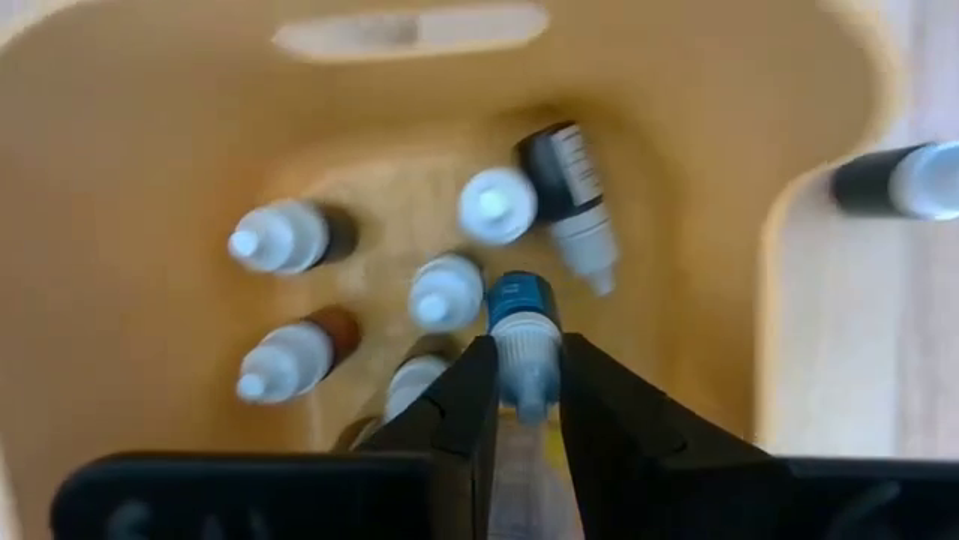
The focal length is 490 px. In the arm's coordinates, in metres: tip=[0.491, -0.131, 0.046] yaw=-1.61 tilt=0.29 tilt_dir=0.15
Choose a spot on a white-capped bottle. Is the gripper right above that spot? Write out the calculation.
White-capped bottle: pixel (444, 306)
Spot straight below the gripper: (528, 359)
Gap right in the image ~ -0.019 m
Gap up in the image ~ 0.012 m
Image right, in the arm's axes = (cos(yaw), sin(yaw)) = (cos(-1.61), sin(-1.61)) = (-0.039, -0.999)
Image up, in the arm's axes = (-sin(yaw), cos(yaw)) = (0.999, -0.039)
Move = gap right * image right + gap up * image up = -0.019 * (-0.039, -0.999) + 0.012 * (0.999, -0.039) = (0.013, 0.019) m
New position = tip + move = (0.491, -0.131) + (0.013, 0.019) = (0.504, -0.112) m
Distance to move = sqrt(0.013**2 + 0.019**2) = 0.023 m
Lined up (within 0.02 m)? 0.023 >= 0.02, so no
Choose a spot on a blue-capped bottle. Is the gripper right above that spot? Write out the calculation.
Blue-capped bottle: pixel (525, 320)
Spot straight below the gripper: (528, 359)
Gap right in the image ~ 0.000 m
Gap up in the image ~ 0.010 m
Image right, in the arm's axes = (cos(yaw), sin(yaw)) = (cos(-1.61), sin(-1.61)) = (-0.039, -0.999)
Image up, in the arm's axes = (-sin(yaw), cos(yaw)) = (0.999, -0.039)
Move = gap right * image right + gap up * image up = 0.000 * (-0.039, -0.999) + 0.010 * (0.999, -0.039) = (0.010, 0.000) m
New position = tip + move = (0.491, -0.131) + (0.010, 0.000) = (0.501, -0.131) m
Distance to move = sqrt(0.010**2 + 0.000**2) = 0.010 m
Lined up (within 0.02 m)? 0.010 < 0.02, so yes
